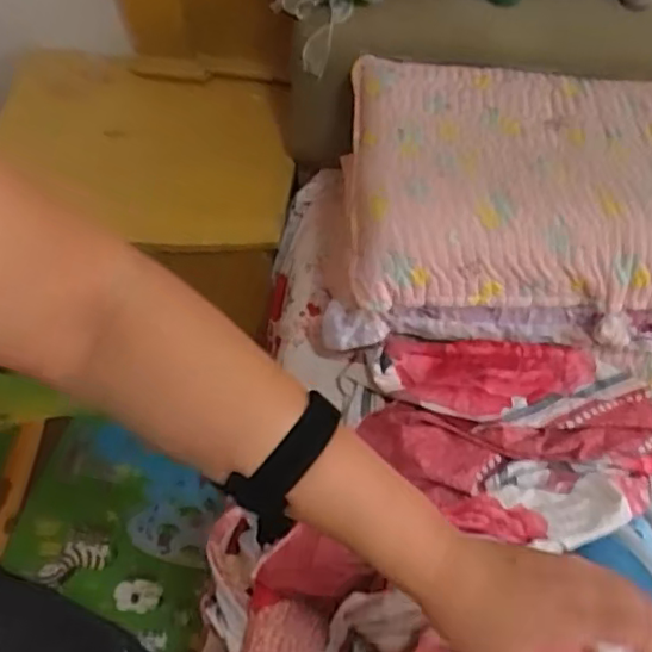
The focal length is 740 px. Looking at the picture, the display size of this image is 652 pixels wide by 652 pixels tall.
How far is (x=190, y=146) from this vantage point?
5.318 feet

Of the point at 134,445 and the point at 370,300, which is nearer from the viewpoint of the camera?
the point at 370,300

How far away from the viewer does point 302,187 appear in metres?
1.404

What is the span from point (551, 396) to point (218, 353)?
0.764 m

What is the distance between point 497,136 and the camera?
105.4 centimetres

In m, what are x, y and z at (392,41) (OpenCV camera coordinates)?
(0.114, -0.478, 1.254)

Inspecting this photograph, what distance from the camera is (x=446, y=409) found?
3.330 feet

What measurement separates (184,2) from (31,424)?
3.003 ft

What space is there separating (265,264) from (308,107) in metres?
0.319

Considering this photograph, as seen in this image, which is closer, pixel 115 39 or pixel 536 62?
pixel 536 62

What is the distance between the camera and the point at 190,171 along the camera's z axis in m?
1.635

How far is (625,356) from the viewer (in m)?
1.078

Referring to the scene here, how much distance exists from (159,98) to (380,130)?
72.0 centimetres

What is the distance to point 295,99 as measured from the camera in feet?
4.684

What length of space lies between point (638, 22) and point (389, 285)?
661 millimetres

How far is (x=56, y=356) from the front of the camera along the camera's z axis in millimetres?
386

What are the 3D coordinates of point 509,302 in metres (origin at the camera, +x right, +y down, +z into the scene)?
(0.249, -0.032, 0.990)

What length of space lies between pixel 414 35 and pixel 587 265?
53.6cm

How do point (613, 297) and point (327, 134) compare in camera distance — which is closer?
point (613, 297)

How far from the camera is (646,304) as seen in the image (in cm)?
96.5

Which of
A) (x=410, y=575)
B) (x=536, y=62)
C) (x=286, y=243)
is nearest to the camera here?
(x=410, y=575)

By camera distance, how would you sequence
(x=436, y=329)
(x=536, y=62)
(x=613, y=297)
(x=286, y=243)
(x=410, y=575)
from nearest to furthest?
(x=410, y=575) → (x=613, y=297) → (x=436, y=329) → (x=536, y=62) → (x=286, y=243)

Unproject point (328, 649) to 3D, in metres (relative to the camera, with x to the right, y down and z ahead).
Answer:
(0.004, 0.371, 0.851)
